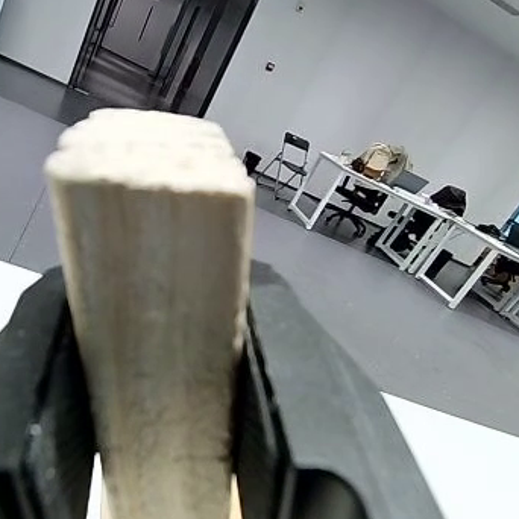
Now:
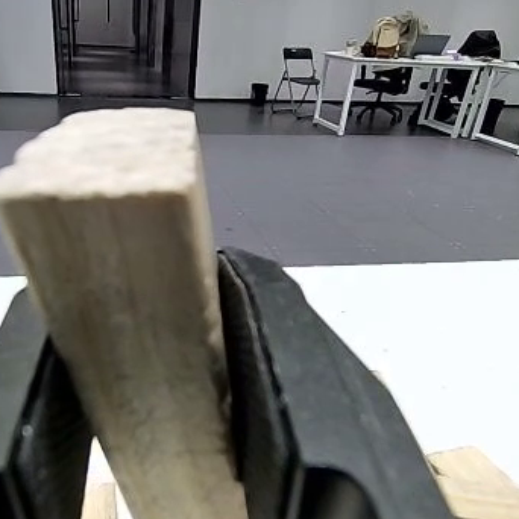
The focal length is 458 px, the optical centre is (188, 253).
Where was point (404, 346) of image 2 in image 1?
hidden
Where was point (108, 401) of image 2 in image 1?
on the gripper
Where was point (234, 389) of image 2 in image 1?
on the gripper
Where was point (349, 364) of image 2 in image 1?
on the gripper
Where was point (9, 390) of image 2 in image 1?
on the gripper
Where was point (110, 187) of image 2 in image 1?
moved
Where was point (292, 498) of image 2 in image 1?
on the gripper
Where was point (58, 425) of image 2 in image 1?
on the gripper
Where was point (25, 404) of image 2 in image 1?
on the gripper
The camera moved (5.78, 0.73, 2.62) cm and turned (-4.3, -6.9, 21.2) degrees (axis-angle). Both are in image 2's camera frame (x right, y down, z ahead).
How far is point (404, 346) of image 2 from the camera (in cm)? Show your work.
In image 1: hidden, so can't triangulate
Depth: about 38.7 cm
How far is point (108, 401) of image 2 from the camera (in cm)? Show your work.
In image 1: it moves with the camera, so can't triangulate
Depth: about 7.0 cm
